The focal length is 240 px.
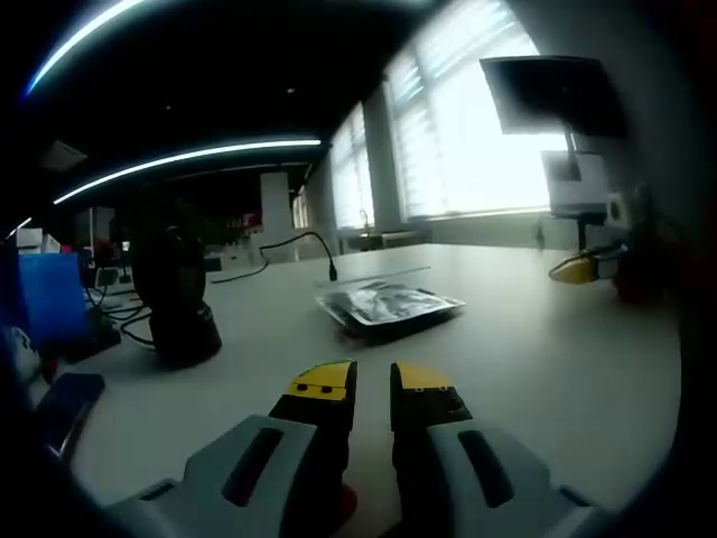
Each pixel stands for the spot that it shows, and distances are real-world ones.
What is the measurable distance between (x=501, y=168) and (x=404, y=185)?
1055mm

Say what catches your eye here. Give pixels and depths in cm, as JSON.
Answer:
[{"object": "shiny bag", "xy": [390, 305], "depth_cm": 30.8}, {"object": "white table", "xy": [538, 371], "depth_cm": 13.2}, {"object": "stand", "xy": [179, 303], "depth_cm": 17.5}]

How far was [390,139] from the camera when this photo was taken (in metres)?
2.160

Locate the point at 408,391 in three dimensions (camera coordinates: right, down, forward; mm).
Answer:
(18, 55, 87)

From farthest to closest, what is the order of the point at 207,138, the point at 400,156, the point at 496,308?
the point at 207,138 > the point at 400,156 > the point at 496,308

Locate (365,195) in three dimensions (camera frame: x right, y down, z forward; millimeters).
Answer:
(-1, -791, 2804)

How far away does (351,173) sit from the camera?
3.088 m

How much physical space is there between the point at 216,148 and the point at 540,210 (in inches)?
160.52

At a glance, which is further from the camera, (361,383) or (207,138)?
(207,138)

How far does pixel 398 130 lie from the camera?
204.1 centimetres

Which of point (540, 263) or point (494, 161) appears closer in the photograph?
point (540, 263)

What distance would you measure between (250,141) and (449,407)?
4153 millimetres

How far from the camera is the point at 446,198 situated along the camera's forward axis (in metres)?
1.684

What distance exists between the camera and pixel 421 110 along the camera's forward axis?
5.559ft

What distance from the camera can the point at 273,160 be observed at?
388.6cm

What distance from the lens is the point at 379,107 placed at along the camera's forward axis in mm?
2206

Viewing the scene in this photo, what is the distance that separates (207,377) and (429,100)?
2122 mm

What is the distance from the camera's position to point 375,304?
1.030 feet
